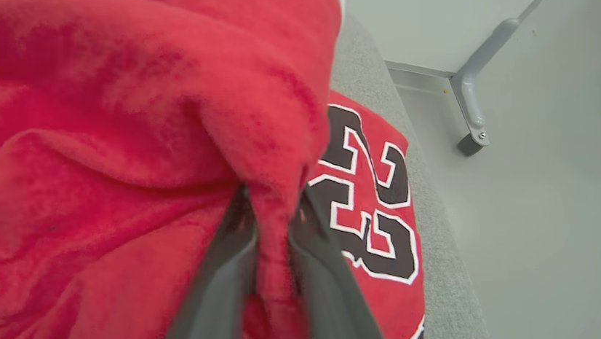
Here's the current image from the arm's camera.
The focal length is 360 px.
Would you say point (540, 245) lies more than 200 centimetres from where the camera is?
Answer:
No
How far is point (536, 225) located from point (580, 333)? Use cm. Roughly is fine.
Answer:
21 centimetres
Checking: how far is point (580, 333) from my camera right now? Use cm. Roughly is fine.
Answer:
71 centimetres
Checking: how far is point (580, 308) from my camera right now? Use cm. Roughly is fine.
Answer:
74 centimetres
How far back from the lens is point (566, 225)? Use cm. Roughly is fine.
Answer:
85 centimetres
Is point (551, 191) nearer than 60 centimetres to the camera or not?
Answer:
No
